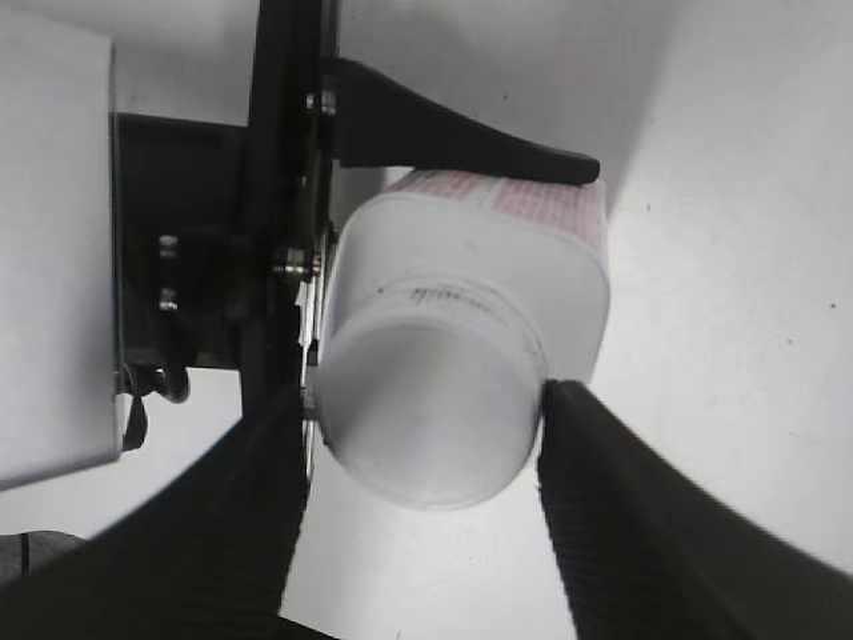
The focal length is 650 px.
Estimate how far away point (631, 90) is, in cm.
19.6
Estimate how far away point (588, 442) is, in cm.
9.5
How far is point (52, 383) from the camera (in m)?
0.099
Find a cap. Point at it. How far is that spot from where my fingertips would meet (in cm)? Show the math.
Where the fingertips would meet: at (423, 432), depth ≈ 12.1 cm
Cap: at (427, 415), depth ≈ 10.9 cm
Ahead = object depth − fingertip depth = 10.9 − 12.1 = -1.2 cm
Right of the fingertips ≈ 0.1 cm
Down from the fingertips ≈ -0.5 cm
Distance = √(ahead² + right² + down²) = √((-1.2)² + 0.1² + (-0.5)²) = 1.3 cm
